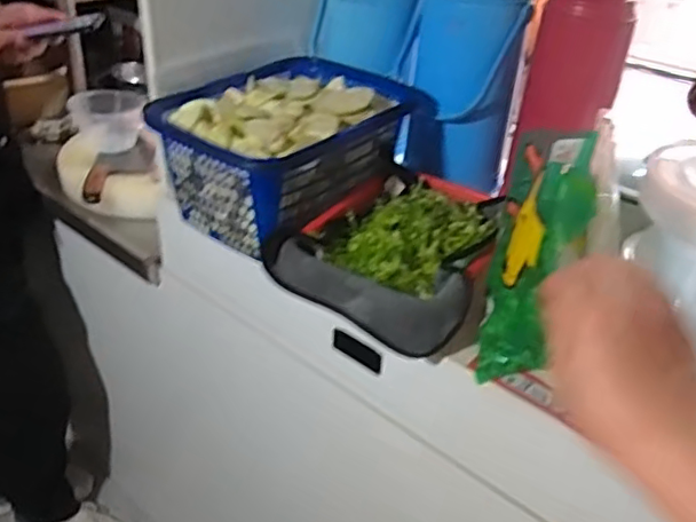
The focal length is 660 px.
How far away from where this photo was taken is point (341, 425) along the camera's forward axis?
1.436 meters

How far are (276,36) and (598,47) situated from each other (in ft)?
1.569

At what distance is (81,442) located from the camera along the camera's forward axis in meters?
1.563

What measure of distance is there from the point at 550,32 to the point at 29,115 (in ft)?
3.543

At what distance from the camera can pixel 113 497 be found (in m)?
1.617

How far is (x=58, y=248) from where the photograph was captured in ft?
4.461

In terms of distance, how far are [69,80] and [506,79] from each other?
99.6cm

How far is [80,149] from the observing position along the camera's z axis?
50.88 inches

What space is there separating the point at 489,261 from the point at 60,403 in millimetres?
1185

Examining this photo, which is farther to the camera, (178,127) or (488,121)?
(488,121)

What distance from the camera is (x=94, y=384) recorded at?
1.548 meters

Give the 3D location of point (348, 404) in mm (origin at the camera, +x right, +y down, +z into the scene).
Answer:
(0, 311, 1432)

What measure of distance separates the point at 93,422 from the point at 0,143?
74.9 centimetres

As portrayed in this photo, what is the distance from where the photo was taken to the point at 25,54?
1.042 metres

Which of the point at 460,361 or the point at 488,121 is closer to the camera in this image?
the point at 460,361

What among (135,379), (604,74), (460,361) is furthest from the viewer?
(135,379)

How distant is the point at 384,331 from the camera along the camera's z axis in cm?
69.1

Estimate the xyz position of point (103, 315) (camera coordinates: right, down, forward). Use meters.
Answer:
(-0.561, 0.124, 1.496)

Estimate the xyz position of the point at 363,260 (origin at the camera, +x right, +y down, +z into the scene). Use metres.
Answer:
(0.017, -0.001, 0.767)

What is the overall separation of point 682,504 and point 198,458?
4.708 feet

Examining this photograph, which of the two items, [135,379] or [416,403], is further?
[135,379]

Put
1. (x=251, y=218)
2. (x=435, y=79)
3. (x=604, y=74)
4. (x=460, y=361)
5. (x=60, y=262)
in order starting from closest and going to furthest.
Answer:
(x=460, y=361)
(x=251, y=218)
(x=604, y=74)
(x=435, y=79)
(x=60, y=262)

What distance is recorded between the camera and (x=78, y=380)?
60.06 inches
